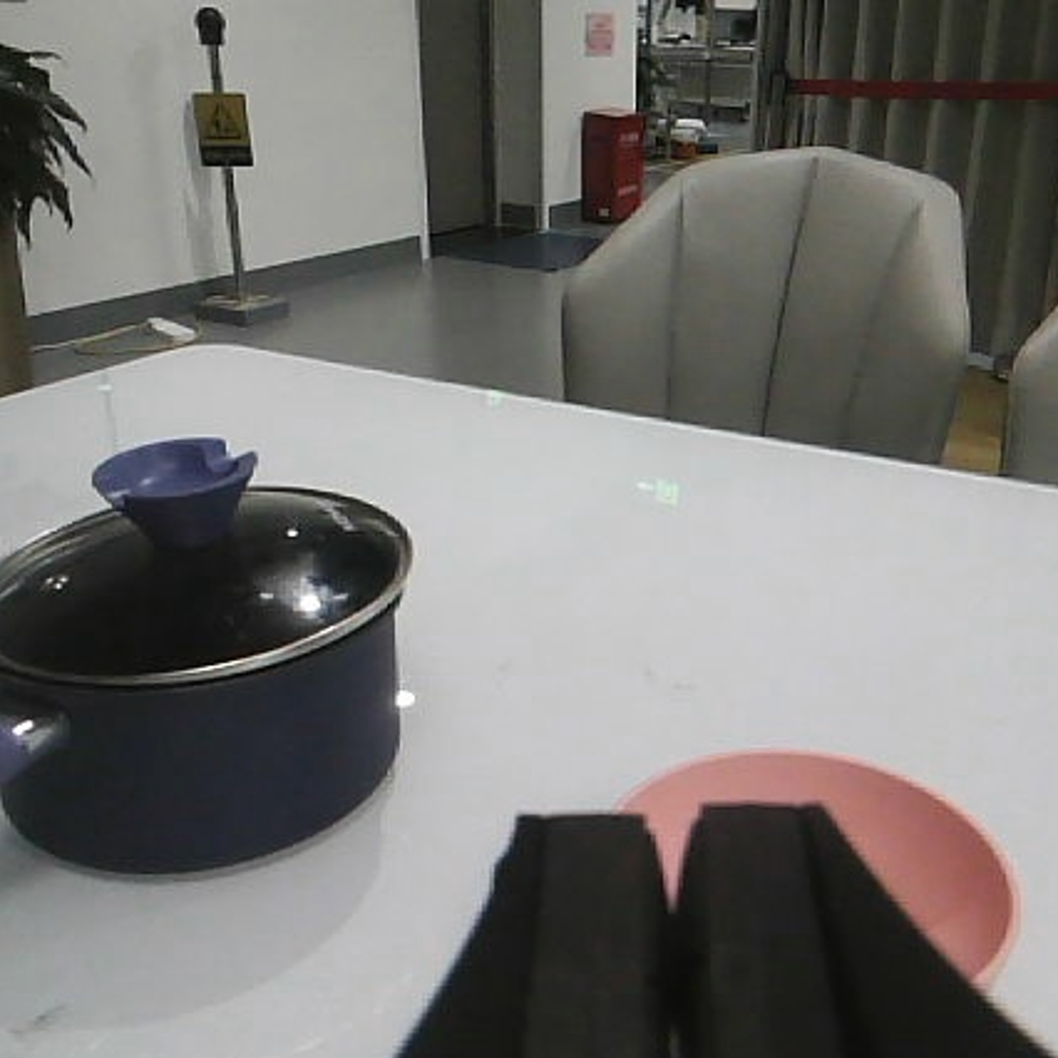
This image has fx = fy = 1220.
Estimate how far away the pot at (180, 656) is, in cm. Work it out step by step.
True size ≈ 16.5 cm
Edges: (79, 862), (232, 457)
Size in pixels = √((232 - 79)² + (862 - 457)²) = 433 px
Distance = focal length × true size / size in pixels = 1220 × 16.5 / 433 = 46.5 cm
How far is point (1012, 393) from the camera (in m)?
1.22
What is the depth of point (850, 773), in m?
0.45
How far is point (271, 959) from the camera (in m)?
0.43
